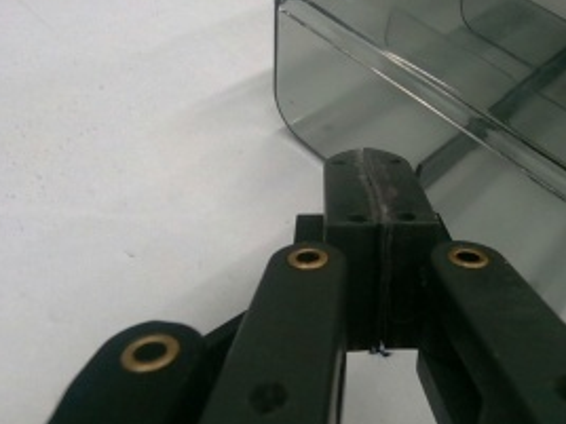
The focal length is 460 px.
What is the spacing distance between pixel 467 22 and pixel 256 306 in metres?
0.214

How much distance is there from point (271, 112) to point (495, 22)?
13.9cm

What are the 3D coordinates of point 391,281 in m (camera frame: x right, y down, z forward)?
(0.020, 0.013, 0.082)

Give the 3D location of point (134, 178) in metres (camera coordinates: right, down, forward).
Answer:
(-0.046, -0.011, 0.151)

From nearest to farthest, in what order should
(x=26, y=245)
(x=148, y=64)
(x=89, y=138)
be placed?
(x=26, y=245), (x=89, y=138), (x=148, y=64)

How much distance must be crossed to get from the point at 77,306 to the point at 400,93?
3.95 inches

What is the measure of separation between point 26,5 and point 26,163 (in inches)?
3.62

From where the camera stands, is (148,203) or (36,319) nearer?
(36,319)

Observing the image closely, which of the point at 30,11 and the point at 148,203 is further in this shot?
the point at 30,11

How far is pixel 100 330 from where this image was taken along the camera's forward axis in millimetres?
120

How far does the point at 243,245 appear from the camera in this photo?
0.451ft

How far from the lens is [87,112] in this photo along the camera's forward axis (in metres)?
0.167

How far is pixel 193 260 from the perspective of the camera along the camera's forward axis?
5.26 inches

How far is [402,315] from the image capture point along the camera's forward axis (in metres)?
0.083

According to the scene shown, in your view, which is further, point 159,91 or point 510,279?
point 159,91

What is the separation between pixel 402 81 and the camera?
11.6cm

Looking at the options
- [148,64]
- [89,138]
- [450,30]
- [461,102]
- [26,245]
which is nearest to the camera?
[461,102]

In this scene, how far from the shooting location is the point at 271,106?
17.6cm

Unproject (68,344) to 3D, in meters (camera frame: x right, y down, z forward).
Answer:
(-0.052, 0.033, 0.118)

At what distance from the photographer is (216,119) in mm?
170

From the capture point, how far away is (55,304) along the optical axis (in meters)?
0.124

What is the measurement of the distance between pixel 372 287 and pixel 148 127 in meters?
0.111

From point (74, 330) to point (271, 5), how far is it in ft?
0.554
